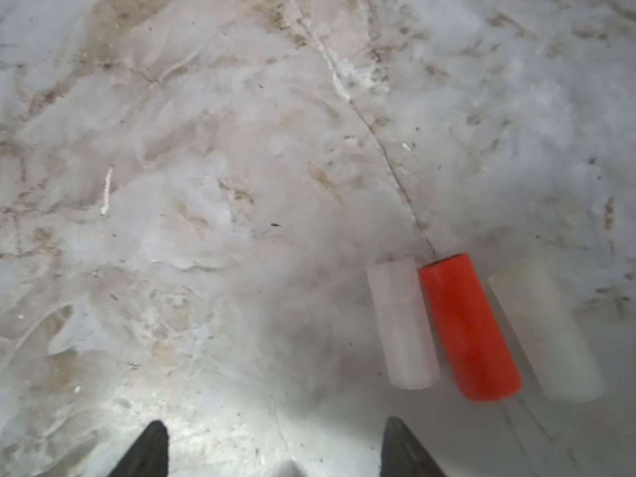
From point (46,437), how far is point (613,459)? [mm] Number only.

200

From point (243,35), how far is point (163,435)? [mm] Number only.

130

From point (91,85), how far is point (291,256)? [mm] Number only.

112

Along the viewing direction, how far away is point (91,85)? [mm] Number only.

151

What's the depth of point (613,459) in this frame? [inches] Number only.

4.8

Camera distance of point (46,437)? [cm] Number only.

14.8

